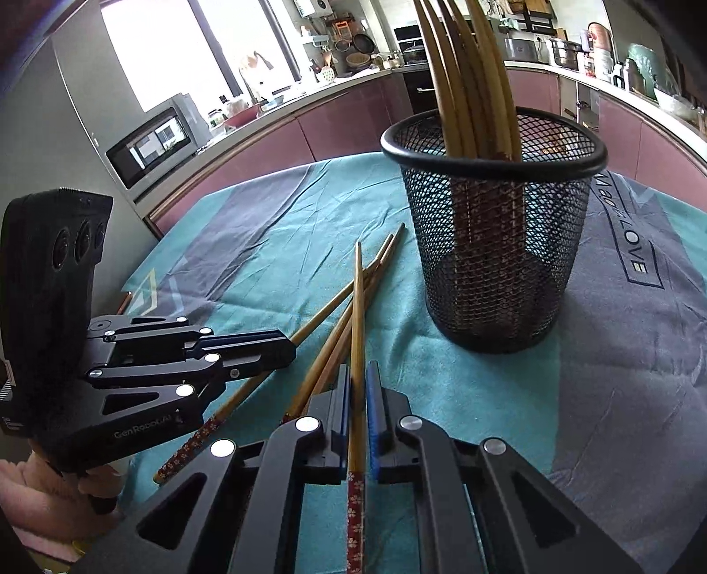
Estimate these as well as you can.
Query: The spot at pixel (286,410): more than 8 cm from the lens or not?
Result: Yes.
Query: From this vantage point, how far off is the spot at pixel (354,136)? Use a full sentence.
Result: Judging by eye, the spot at pixel (354,136) is 129.0 cm from the camera.
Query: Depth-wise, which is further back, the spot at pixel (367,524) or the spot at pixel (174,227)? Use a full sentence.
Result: Given the spot at pixel (367,524) and the spot at pixel (174,227), the farther one from the lens is the spot at pixel (174,227).
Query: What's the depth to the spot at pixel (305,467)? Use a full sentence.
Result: The distance from the camera to the spot at pixel (305,467) comes out to 6.5 cm.
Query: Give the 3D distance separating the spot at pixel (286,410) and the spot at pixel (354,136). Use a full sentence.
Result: Measured in 3D, the distance from the spot at pixel (286,410) to the spot at pixel (354,136) is 152.1 cm.
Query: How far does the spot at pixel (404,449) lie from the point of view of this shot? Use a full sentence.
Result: In camera coordinates, the spot at pixel (404,449) has a depth of 7.2 cm.
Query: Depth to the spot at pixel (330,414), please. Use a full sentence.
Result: The camera is separated from the spot at pixel (330,414) by 8.6 cm.
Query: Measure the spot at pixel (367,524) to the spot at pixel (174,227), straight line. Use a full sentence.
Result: From the spot at pixel (367,524) to the spot at pixel (174,227) it is 53.2 cm.
